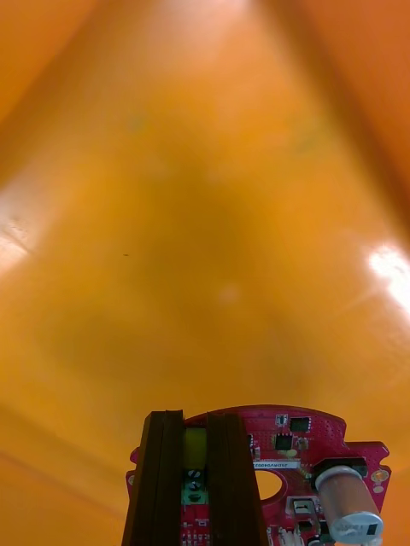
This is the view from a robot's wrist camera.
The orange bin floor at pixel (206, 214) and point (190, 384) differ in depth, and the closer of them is the orange bin floor at pixel (206, 214).
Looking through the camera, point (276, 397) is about 0.188 m away.
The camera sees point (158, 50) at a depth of 0.110 m.
